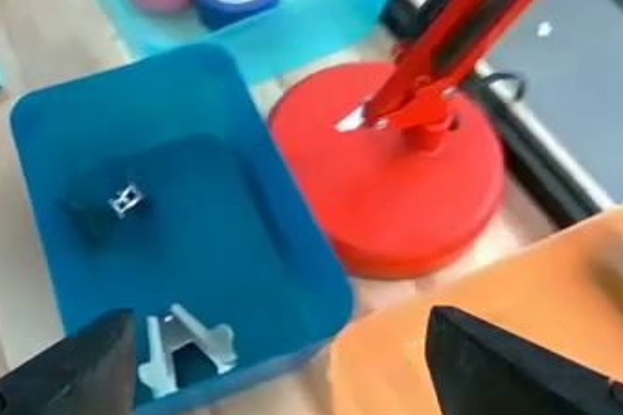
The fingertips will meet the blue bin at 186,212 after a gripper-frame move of 4.2cm to the left, 6.2cm down and 24.9cm forward.
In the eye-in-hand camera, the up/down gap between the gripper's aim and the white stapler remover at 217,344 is 10.2cm down.
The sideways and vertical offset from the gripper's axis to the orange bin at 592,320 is 18.2cm to the right and 10.3cm down.
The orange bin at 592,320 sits 28.2cm from the gripper's fingertips.
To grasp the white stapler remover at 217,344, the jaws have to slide left.
